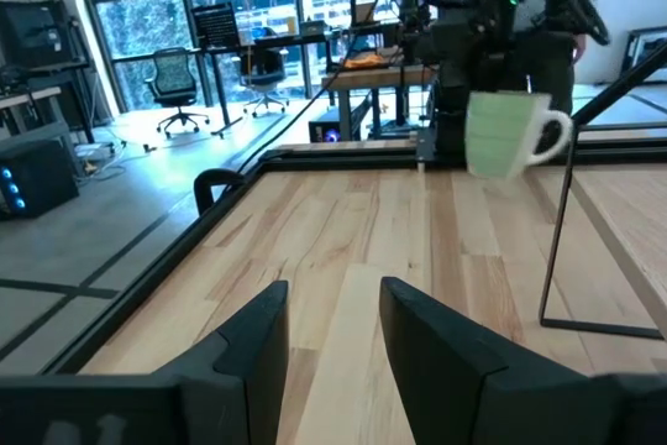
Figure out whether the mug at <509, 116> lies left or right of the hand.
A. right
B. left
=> A. right
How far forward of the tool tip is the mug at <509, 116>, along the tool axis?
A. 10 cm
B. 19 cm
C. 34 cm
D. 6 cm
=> C. 34 cm
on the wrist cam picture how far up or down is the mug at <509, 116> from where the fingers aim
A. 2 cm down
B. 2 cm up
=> B. 2 cm up
